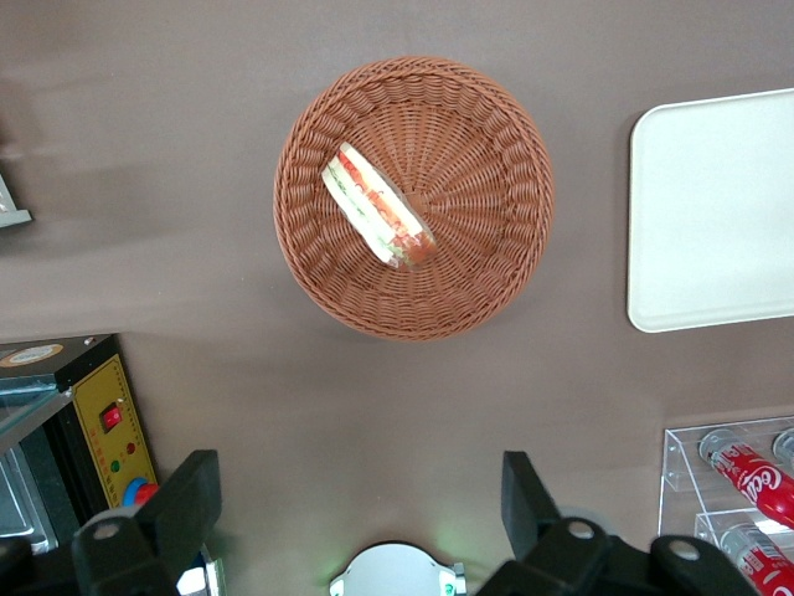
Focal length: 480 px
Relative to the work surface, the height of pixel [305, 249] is 1.6 inches.
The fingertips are 16.7 inches off the work surface.
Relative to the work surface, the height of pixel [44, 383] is 4.8 inches.
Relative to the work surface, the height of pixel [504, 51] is 0.0 inches.
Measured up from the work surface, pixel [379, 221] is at 4.5 inches.
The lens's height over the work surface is 22.2 inches.
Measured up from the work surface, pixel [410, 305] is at 0.8 inches.
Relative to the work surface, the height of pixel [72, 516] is 5.6 inches.
